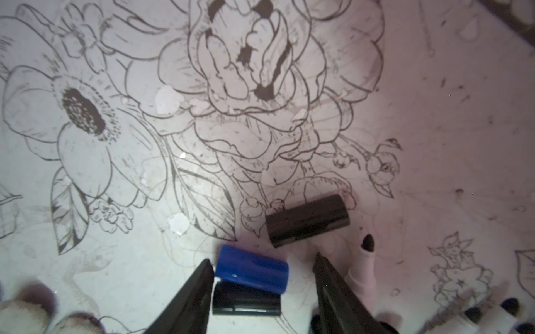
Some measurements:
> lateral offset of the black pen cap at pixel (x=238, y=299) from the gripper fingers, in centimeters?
Should be 1.2 centimeters left.
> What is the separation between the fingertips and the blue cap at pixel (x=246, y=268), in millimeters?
The fingertips are 12 millimeters from the blue cap at pixel (x=246, y=268).
